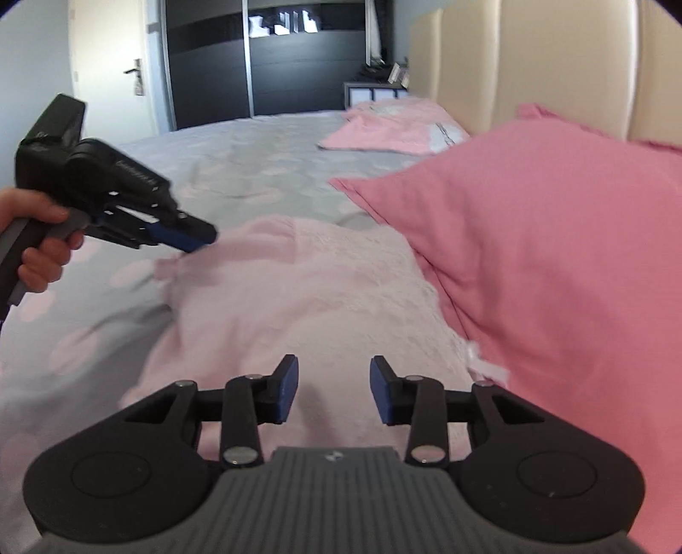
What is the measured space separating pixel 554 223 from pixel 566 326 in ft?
0.323

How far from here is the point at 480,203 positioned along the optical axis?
32.3 cm

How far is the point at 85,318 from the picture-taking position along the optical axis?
31.3 cm

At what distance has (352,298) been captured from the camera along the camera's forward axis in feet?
0.842

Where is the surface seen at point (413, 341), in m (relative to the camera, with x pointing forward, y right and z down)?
(0.233, 0.058, 0.041)

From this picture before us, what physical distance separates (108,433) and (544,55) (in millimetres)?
779

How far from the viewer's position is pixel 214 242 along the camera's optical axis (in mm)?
288

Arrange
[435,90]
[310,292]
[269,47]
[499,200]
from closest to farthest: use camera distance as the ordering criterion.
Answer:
1. [310,292]
2. [499,200]
3. [435,90]
4. [269,47]

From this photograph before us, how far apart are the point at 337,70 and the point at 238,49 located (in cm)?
79.6

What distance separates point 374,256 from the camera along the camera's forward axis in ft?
0.985

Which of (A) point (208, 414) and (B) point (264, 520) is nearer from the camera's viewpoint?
(B) point (264, 520)

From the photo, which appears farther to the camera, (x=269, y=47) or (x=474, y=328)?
(x=269, y=47)

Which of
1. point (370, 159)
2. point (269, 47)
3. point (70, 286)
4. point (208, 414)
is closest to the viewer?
point (208, 414)

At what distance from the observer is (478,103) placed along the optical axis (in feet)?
2.453

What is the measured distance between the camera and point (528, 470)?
0.046m

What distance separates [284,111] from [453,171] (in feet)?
7.393

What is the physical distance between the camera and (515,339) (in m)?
0.232

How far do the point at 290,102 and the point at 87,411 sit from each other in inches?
97.93

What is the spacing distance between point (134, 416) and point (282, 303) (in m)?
0.183

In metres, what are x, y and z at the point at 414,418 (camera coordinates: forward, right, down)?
(0.072, 0.019, 0.032)

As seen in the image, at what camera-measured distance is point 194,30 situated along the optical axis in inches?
66.90

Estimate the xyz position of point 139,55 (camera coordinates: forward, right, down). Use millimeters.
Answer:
(1690, -1594, -1878)
